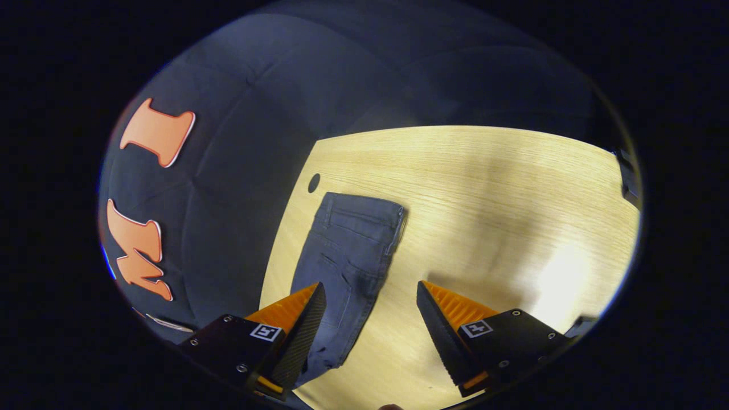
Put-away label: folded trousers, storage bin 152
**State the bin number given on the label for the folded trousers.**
Bin 152

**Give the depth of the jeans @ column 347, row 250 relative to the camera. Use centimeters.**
24.7 cm

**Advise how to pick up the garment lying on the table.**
Pinch through all the folded layers and lift slowly so it doesn't unfold.

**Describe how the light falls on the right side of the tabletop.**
A bright, glaring reflection washes out part of the surface there.

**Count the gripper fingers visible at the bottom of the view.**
Two fingers

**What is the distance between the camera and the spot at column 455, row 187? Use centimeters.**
18.0 cm

